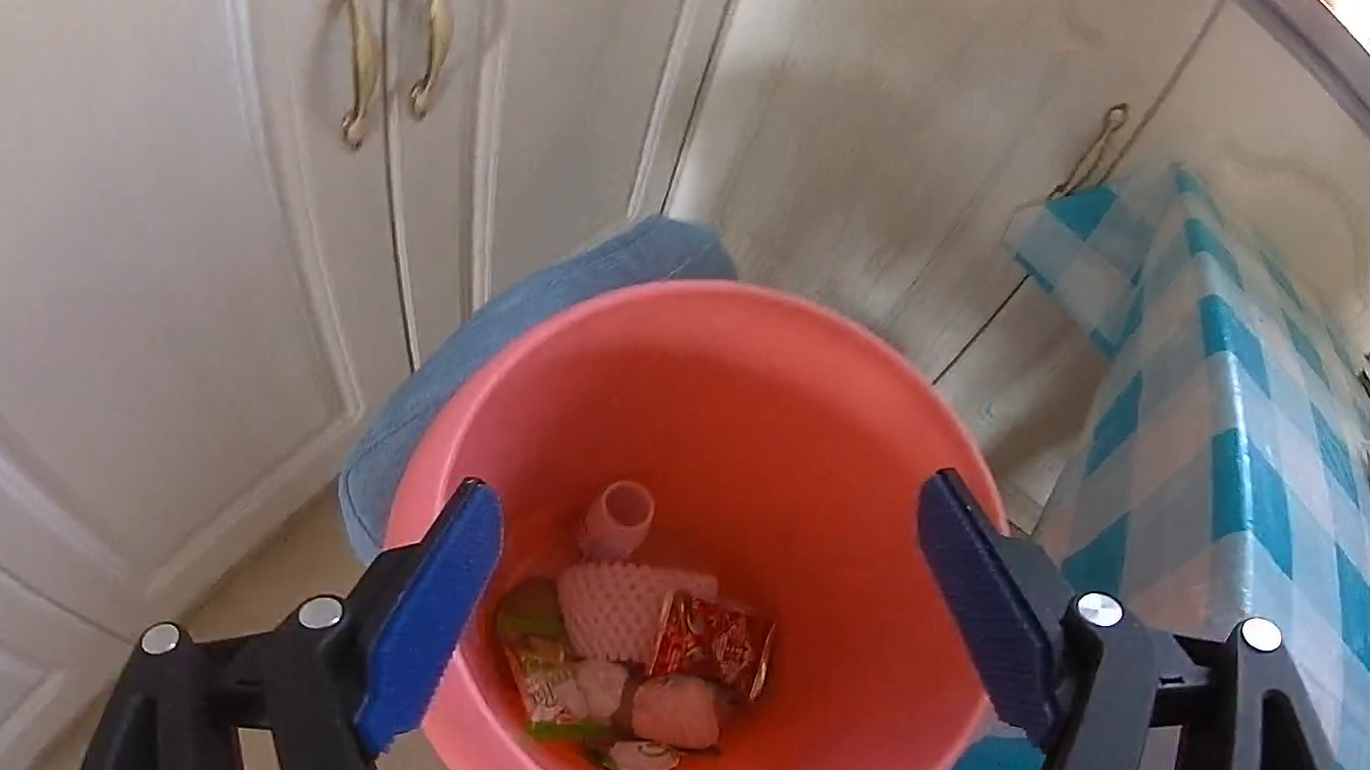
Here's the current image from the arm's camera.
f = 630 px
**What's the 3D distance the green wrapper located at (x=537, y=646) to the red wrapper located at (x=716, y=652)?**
10.4 cm.

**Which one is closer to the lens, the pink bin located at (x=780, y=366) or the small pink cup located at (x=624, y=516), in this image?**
The pink bin.

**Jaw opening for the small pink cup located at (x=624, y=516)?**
3.5 cm.

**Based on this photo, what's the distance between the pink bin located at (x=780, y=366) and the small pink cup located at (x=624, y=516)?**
14.2 cm.

